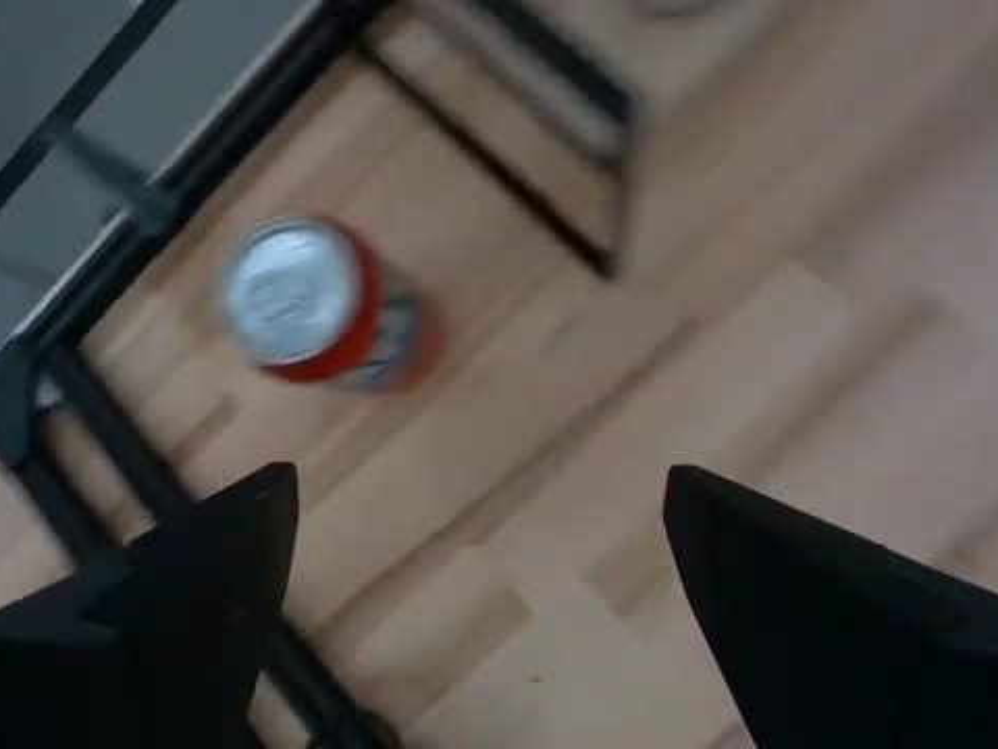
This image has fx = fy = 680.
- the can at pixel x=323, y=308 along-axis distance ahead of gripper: 13 cm.
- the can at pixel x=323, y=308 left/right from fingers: Left 5 cm.
